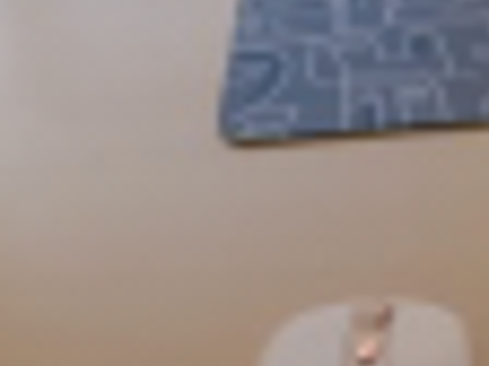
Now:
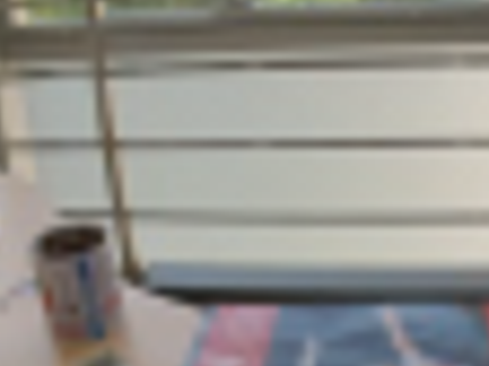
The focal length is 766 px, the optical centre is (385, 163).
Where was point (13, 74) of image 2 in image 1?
out of view
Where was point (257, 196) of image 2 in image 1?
out of view
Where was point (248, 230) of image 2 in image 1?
out of view
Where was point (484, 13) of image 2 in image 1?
out of view
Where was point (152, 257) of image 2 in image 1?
out of view
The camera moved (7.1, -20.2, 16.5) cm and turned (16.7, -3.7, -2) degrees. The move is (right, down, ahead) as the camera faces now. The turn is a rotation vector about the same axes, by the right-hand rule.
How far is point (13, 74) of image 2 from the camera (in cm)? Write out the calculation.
In image 1: out of view, so can't triangulate
Estimated depth ~ 205.4 cm
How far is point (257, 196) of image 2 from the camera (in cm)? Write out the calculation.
In image 1: out of view, so can't triangulate
Estimated depth ~ 208.8 cm
